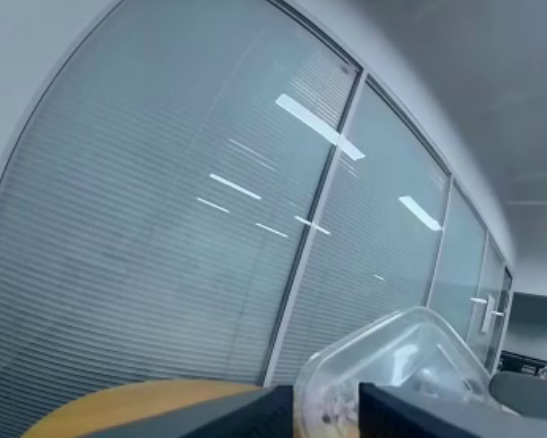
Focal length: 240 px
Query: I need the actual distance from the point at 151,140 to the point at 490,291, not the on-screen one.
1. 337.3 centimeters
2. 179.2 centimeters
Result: 1
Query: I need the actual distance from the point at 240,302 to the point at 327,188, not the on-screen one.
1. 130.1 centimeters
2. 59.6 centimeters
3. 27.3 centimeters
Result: 2
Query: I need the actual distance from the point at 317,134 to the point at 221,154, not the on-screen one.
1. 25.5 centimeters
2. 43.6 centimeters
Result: 2
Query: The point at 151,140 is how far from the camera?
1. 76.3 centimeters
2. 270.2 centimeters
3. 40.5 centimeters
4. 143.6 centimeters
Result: 1
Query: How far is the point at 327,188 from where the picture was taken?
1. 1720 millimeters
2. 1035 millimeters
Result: 2
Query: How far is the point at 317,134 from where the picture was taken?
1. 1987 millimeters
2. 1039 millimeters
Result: 2
